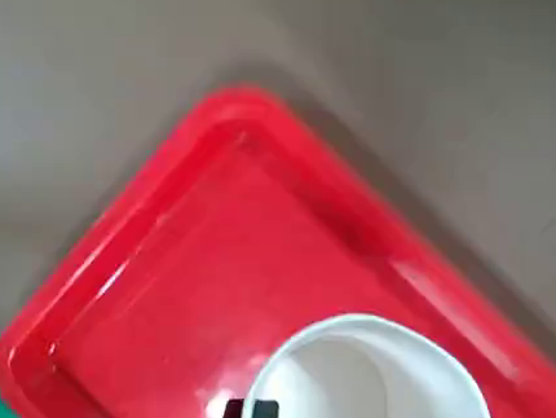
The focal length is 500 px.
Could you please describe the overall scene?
A glossy red tray with rounded corners and a raised rim lies on a plain greyish-beige surface. A white, round, open container resembling a cup appears over the tray at the bottom of the view, with small dark parts beside its rim. The image is somewhat blurry, and a small patch of green is visible in the lower left corner.
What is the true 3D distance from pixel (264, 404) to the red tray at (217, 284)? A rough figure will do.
19 centimetres
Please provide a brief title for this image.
White Cup and Red Tray
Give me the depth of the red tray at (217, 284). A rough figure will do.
32 centimetres
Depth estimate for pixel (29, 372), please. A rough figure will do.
32 centimetres
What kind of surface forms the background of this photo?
A plain greyish-beige surface
